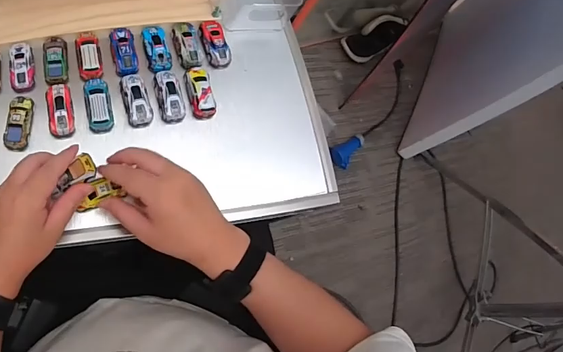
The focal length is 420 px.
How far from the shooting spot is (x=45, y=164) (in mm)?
362

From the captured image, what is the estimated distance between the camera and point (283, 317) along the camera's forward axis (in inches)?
15.77

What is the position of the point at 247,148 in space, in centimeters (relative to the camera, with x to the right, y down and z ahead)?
(-4.3, -3.4, 51.7)

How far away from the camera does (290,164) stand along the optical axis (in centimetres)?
53.7

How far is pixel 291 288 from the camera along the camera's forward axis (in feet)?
1.356

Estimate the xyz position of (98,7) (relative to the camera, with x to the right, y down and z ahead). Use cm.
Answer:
(-22.5, -22.5, 47.5)

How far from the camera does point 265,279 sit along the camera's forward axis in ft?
1.350

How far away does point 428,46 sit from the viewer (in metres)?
1.818

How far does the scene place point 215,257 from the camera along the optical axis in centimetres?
40.0

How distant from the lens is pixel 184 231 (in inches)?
15.04

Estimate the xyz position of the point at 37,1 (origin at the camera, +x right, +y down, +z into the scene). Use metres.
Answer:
(-0.300, -0.237, 0.440)

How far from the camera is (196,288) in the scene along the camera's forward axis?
434 mm
